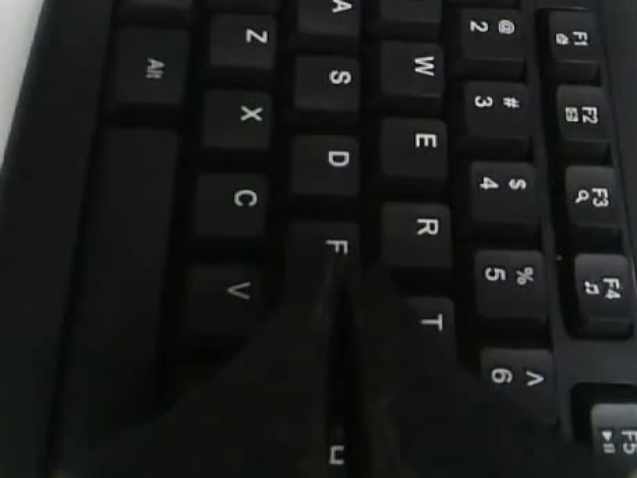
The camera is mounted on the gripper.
The keyboard located at <251, 55> sits 15.1 cm from the camera.
To center on the keyboard located at <251, 55>, the arm must translate left.
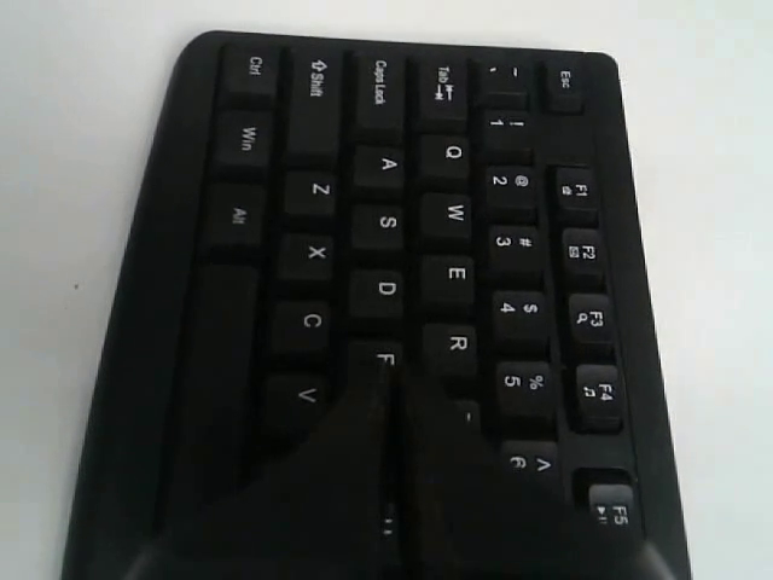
The keyboard located at <314, 157> sits 16.8 cm from the camera.
To center on the keyboard located at <314, 157>, the arm must translate left.
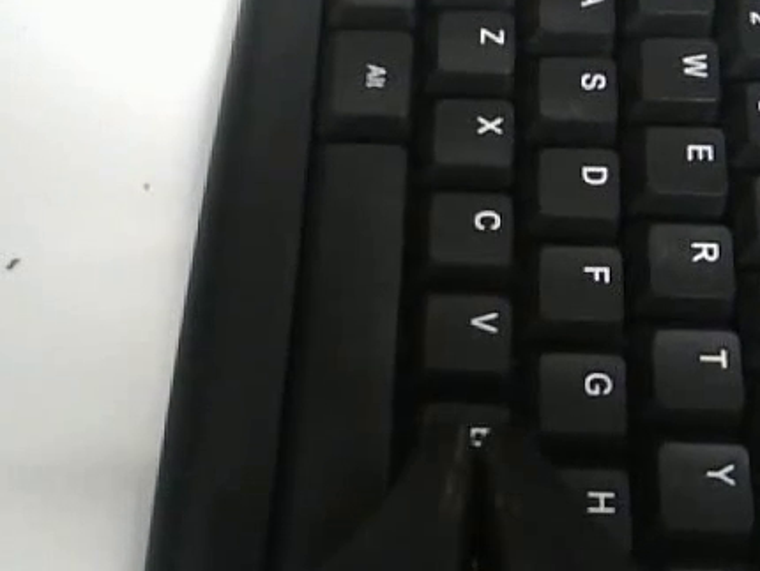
The keyboard located at <591, 184> sits 15.4 cm from the camera.
To center on the keyboard located at <591, 184>, the arm must translate right.
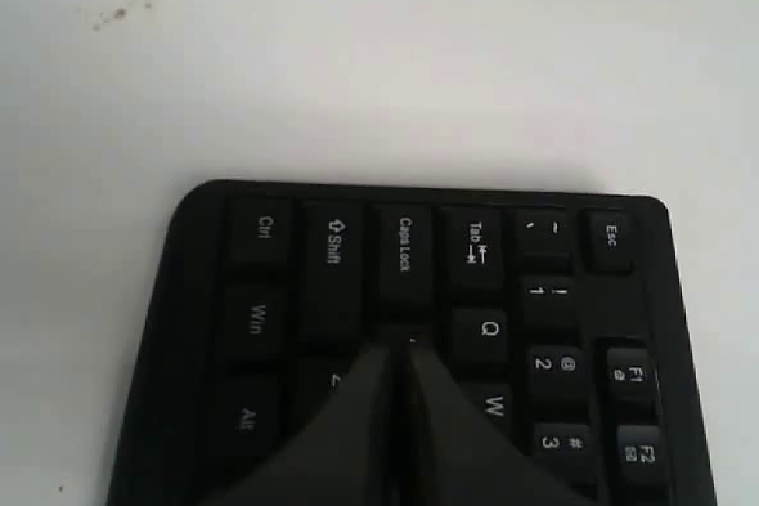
The keyboard located at <274, 245> sits 16.5 cm from the camera.
To center on the keyboard located at <274, 245>, the arm must translate left.
